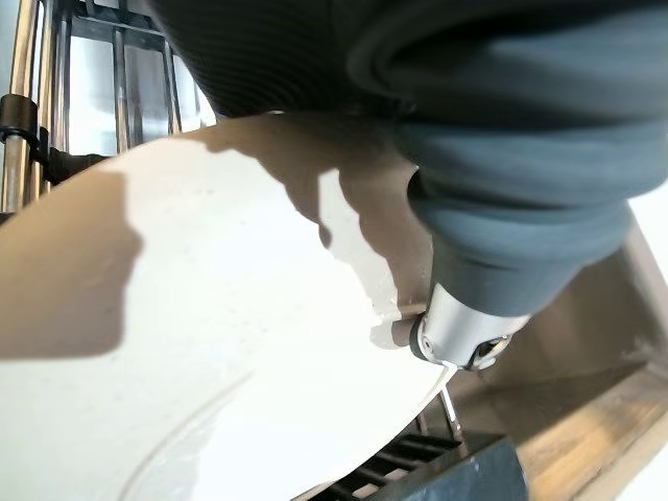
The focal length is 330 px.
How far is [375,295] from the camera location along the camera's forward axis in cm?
12.3

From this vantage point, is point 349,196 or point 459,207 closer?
point 459,207

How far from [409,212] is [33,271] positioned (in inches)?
4.51

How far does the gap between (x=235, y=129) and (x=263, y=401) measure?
8.7 cm

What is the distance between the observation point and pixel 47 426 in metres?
0.088

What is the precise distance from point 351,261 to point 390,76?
67 mm

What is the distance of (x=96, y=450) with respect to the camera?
0.307 ft

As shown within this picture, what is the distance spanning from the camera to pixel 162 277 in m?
0.095

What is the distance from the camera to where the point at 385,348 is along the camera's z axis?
130 mm

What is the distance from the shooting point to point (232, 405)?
108mm

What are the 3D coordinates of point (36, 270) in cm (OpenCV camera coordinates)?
(-7.7, 0.0, 8.3)

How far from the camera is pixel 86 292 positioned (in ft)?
0.284

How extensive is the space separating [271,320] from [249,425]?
1.45 inches

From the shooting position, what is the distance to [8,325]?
3.18 inches

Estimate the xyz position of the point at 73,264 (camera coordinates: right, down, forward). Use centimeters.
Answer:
(-7.0, -0.1, 8.6)

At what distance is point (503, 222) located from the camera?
0.064 meters

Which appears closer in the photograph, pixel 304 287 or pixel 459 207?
pixel 459 207

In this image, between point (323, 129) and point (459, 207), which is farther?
point (323, 129)

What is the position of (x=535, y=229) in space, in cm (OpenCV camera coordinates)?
(3.8, -0.8, 6.4)

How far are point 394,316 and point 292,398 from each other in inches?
1.90

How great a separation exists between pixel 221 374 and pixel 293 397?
0.028 m
